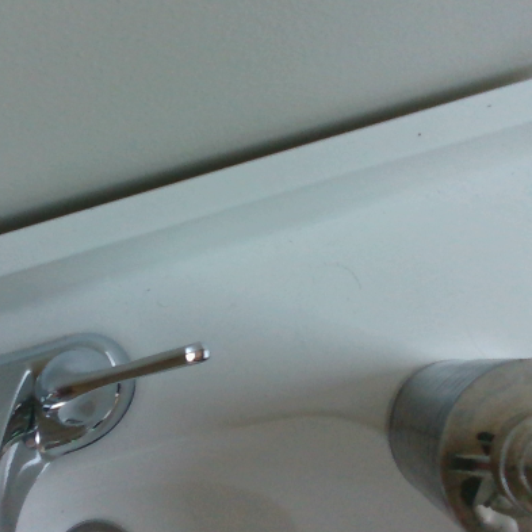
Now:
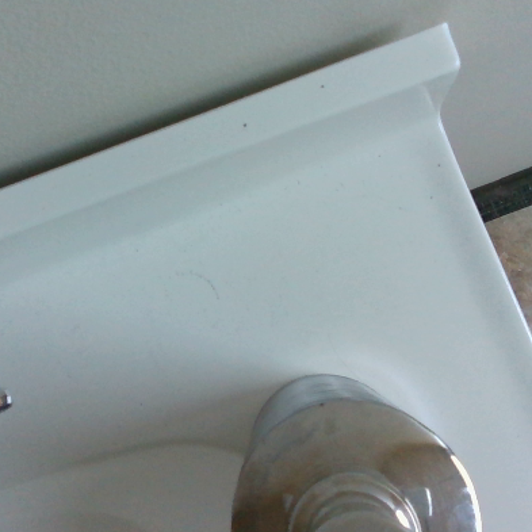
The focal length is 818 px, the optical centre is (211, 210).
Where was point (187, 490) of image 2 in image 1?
[326, 457]
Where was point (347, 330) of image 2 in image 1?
[476, 326]
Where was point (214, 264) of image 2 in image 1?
[359, 258]
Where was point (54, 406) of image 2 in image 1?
[210, 374]
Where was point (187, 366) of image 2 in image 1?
[330, 347]
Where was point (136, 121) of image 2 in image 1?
[316, 124]
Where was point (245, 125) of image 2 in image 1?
[410, 135]
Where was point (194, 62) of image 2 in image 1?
[387, 76]
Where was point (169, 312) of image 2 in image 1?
[317, 297]
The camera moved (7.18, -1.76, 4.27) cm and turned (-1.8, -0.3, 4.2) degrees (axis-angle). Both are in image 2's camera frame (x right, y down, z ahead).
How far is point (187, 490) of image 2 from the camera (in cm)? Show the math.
Same point in image 1: (326, 457)
Lens distortion: small
Corrected for the turn = (326, 457) rotated by (1.8, 0.3, -4.2) degrees = (346, 420)
Shift in x = 346 - 187 = 159 px
Pixels from centre = 346 - 211 = 135 px
Depth = (focal length * move right - pixels from centre * move ahead) / shift = (818 * 7.18 - 135 * 4.27) / 159 = (5873.24 - 576.45) / 159 = 5296.79 / 159 = 33.3 cm
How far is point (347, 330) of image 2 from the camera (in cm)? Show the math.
Same point in image 1: (476, 326)
Lens distortion: small
Corrected for the turn = (476, 326) rotated by (1.8, 0.3, -4.2) degrees = (487, 280)
Shift in x = 487 - 347 = 140 px
Pixels from centre = 487 - 211 = 276 px
Depth = (focal length * move right - pixels from centre * move ahead) / shift = (818 * 7.18 - 276 * 4.27) / 140 = (5873.24 - 1178.52) / 140 = 4694.72 / 140 = 33.5 cm
